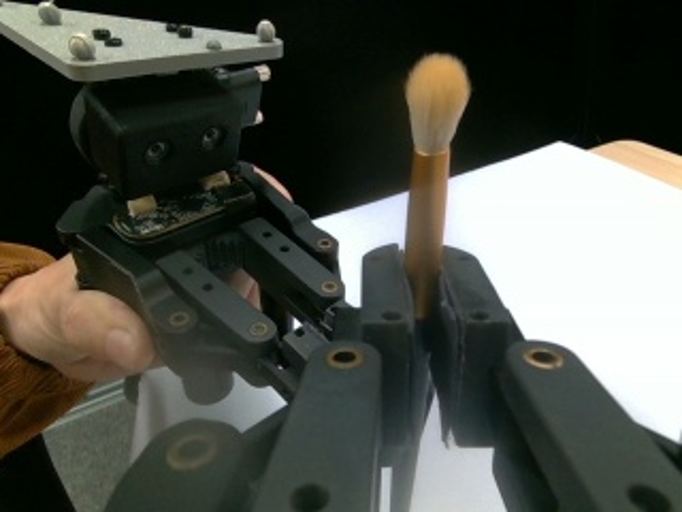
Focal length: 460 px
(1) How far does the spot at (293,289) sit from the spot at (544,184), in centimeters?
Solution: 39.7 centimeters
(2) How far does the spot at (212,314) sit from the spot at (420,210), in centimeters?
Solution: 7.4 centimeters
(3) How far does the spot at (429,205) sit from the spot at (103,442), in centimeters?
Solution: 138.8 centimeters
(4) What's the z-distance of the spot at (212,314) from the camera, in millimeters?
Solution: 135 millimeters
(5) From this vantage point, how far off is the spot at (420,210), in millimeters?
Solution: 90 millimeters
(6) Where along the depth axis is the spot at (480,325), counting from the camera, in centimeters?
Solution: 7.4 centimeters
